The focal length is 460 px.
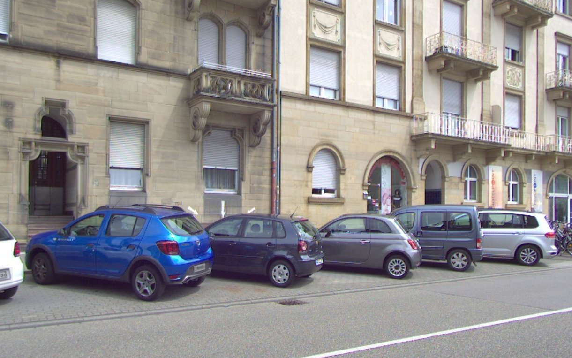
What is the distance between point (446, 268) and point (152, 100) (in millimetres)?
9896

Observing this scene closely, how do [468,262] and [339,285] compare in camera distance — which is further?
[468,262]

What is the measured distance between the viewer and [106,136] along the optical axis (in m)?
13.6

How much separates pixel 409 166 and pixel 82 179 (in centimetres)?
1390

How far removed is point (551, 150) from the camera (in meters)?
26.2

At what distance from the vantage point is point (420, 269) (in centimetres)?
1258

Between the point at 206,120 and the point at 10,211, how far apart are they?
6537 millimetres

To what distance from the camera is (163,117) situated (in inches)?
573

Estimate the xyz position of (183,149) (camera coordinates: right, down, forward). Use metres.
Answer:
(-3.34, -0.91, 14.85)

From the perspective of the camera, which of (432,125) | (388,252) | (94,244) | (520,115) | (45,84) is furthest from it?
(520,115)

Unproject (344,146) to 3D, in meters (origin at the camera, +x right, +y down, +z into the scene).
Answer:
(2.33, -1.23, 18.90)

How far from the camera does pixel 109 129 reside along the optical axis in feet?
45.1

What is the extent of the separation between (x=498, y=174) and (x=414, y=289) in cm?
1744

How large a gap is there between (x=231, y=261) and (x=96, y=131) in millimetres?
6272

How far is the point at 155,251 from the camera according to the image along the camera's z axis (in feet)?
26.0

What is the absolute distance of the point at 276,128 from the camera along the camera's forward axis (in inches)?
673

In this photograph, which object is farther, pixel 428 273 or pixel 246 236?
pixel 428 273

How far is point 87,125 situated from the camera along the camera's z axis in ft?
43.2

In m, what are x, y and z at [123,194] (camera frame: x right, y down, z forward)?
(-4.95, 0.46, 13.68)

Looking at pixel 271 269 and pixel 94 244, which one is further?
pixel 271 269

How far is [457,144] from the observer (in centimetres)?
2237

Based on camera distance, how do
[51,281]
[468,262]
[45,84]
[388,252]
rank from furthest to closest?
[468,262] > [45,84] > [388,252] > [51,281]

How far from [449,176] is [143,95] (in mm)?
15019
